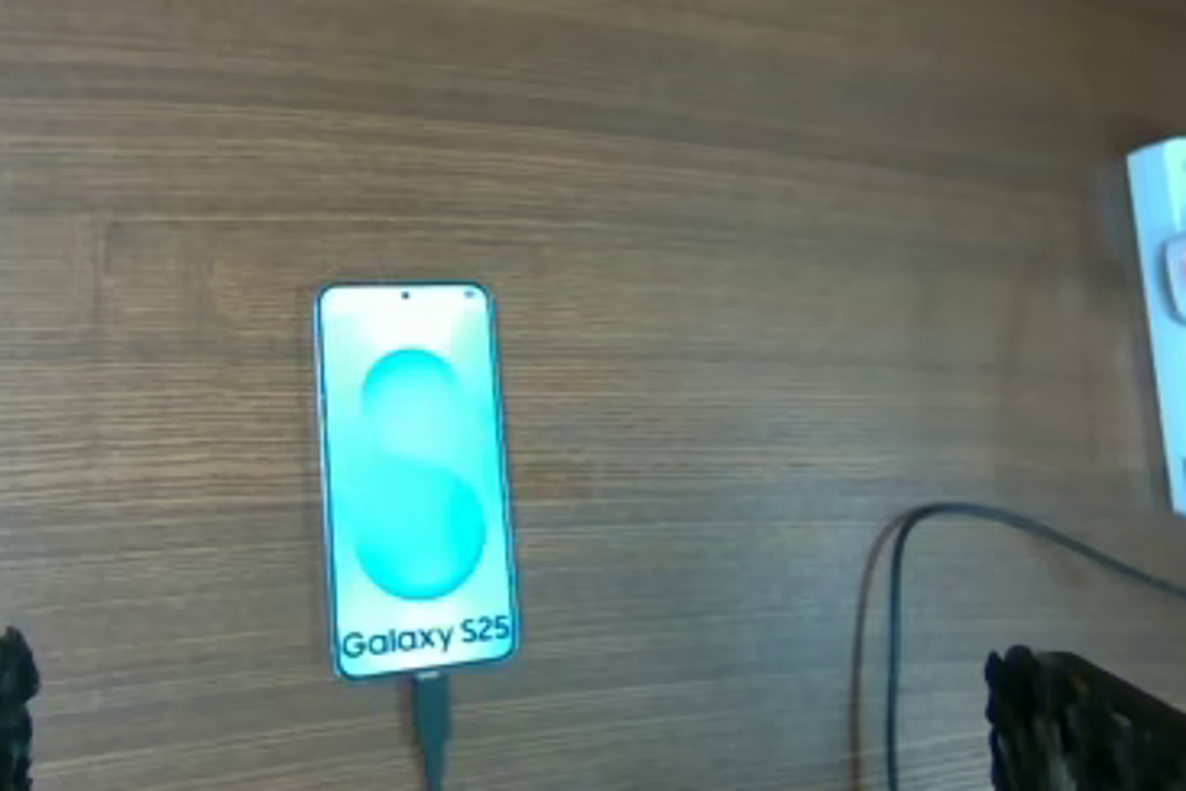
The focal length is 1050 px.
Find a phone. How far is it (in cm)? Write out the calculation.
Location: (422, 611)
Edge pixels: (399, 288), (428, 669)
Apparent span = √((428 − 399)² + (669 − 288)²) = 382 px
True span ≈ 14.3 cm
Depth = focal length × true span / apparent span = 1050 × 14.3 / 382 = 39.3 cm
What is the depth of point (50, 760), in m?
0.340
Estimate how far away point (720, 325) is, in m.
0.466
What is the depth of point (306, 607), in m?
0.379
